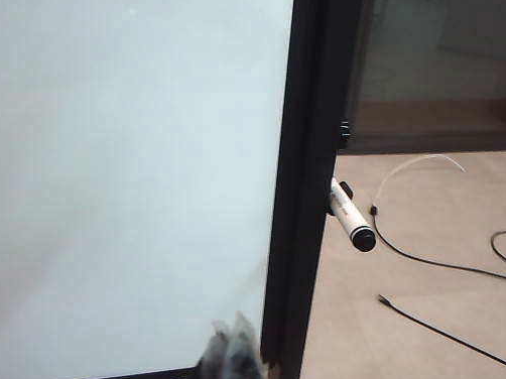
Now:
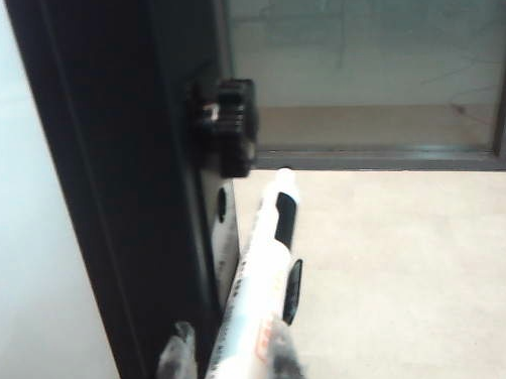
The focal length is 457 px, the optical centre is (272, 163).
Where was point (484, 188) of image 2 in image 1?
hidden
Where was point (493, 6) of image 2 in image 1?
hidden
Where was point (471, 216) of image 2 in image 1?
hidden
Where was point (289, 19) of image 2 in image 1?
hidden
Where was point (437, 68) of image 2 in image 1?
hidden
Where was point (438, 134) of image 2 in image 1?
hidden
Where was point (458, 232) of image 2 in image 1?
hidden
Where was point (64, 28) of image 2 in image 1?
[312, 100]
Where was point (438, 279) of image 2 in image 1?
hidden
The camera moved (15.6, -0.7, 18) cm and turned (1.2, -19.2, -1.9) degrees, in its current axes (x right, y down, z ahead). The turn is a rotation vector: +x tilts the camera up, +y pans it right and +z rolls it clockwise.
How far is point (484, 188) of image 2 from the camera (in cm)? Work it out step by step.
Match in image 1: hidden, so can't triangulate
Depth by eye ~ 166.2 cm
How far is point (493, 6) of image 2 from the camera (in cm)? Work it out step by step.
Match in image 1: hidden, so can't triangulate
Depth by eye ~ 148.8 cm
